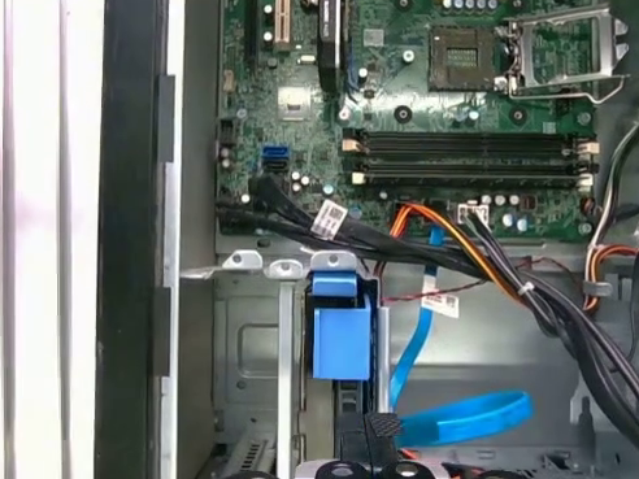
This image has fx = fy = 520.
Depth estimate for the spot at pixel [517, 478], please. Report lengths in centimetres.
The spot at pixel [517, 478] has a depth from the camera of 10.9 cm.
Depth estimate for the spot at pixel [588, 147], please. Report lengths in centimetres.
The spot at pixel [588, 147] has a depth from the camera of 31.1 cm.
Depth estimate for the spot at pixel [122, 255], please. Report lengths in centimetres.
The spot at pixel [122, 255] has a depth from the camera of 17.9 cm.
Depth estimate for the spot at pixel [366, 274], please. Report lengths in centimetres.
The spot at pixel [366, 274] has a depth from the camera of 20.7 cm.
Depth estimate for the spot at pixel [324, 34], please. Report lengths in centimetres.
The spot at pixel [324, 34] has a depth from the camera of 26.8 cm.
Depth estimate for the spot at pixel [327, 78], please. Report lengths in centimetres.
The spot at pixel [327, 78] has a depth from the camera of 28.8 cm.
